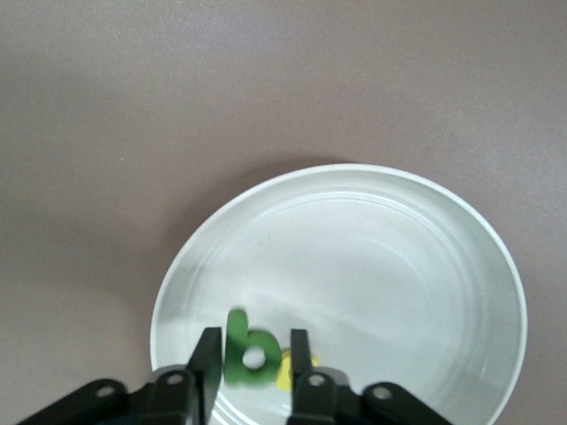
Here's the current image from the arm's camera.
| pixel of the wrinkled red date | No wrinkled red date in view |
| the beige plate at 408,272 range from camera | 213 millimetres |
